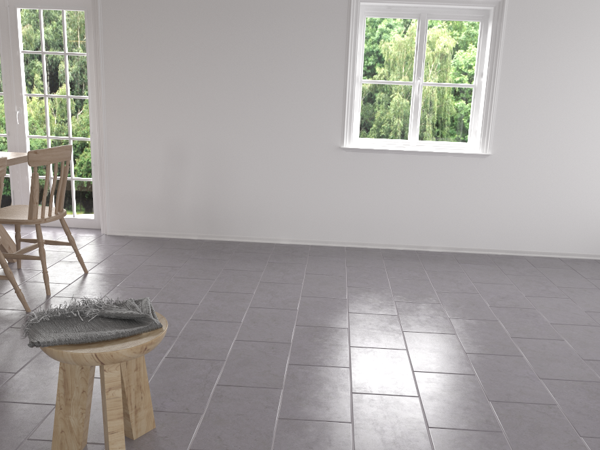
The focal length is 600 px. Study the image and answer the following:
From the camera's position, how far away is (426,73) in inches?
200

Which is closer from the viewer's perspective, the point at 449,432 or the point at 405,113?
the point at 449,432

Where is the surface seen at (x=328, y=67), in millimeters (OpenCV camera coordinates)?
(230, -1277, 4914)

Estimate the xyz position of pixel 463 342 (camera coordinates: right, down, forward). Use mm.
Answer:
(892, 642, 3258)

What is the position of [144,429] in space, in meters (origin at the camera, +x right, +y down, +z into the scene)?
(-0.59, 0.78, 2.29)

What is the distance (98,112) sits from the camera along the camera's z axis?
5.13 m

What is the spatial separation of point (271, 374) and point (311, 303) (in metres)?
1.02

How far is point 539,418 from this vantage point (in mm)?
2497

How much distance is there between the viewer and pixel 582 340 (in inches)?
132

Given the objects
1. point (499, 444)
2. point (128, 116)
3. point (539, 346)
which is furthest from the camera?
point (128, 116)

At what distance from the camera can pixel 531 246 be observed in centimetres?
512

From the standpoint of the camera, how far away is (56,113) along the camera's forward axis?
535cm

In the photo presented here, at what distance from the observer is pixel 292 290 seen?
13.2 ft

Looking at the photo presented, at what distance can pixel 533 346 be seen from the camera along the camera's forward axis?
324 centimetres

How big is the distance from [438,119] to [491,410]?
3.12 m

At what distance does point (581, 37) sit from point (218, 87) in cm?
292

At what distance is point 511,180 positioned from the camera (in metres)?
5.01

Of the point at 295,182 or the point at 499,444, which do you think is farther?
the point at 295,182

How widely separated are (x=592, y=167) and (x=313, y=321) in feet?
9.67

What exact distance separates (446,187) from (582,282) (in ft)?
4.26

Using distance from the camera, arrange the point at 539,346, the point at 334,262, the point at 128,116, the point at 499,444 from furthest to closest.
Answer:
the point at 128,116
the point at 334,262
the point at 539,346
the point at 499,444

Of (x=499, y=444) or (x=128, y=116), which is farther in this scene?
(x=128, y=116)

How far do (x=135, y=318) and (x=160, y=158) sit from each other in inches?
126
